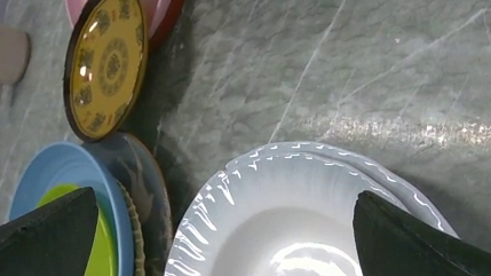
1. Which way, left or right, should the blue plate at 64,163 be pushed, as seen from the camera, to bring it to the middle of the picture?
Right.
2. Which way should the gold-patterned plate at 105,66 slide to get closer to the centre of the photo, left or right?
Right.
